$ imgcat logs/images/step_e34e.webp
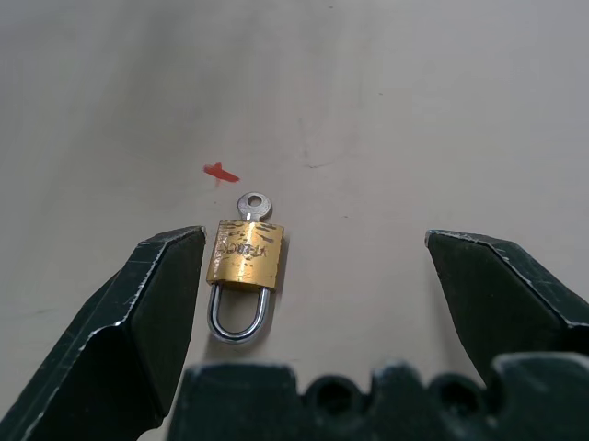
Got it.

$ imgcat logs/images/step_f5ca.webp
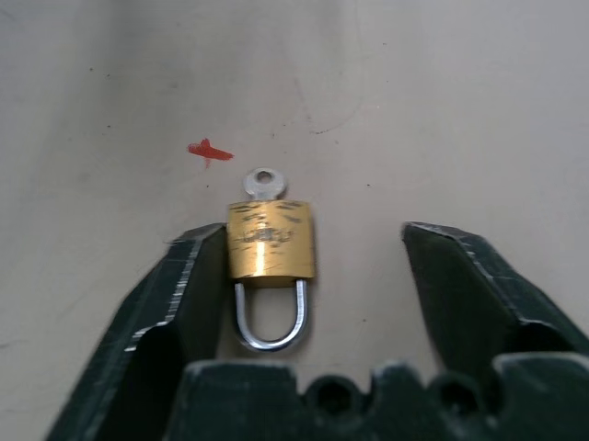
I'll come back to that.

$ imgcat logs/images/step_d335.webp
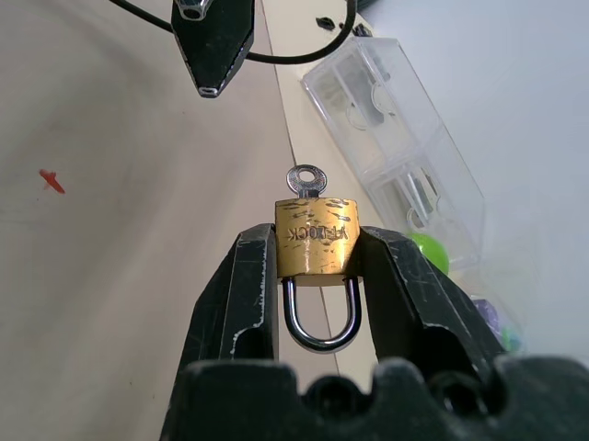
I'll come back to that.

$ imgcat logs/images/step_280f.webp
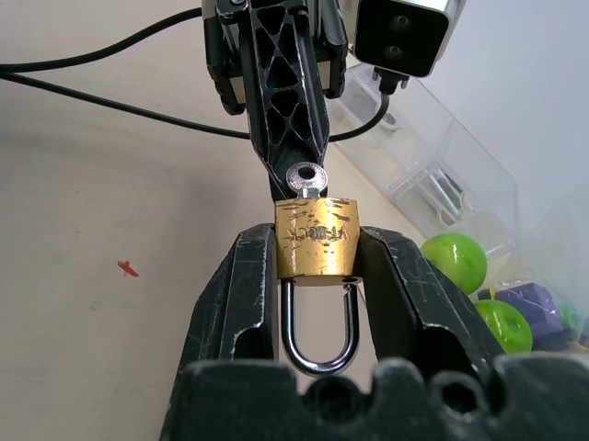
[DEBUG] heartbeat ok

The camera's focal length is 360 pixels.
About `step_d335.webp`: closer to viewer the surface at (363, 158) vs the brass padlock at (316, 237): The brass padlock at (316, 237).
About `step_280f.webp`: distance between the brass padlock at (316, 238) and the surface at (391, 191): 0.411 metres.
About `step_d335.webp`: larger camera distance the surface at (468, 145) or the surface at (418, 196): The surface at (468, 145).
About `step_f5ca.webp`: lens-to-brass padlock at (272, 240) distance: 0.099 metres.
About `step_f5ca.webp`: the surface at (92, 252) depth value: 0.104 metres.
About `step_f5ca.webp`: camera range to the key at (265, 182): 0.118 metres.
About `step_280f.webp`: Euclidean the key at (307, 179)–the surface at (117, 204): 0.192 metres.
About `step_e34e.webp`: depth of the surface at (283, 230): 0.132 metres.
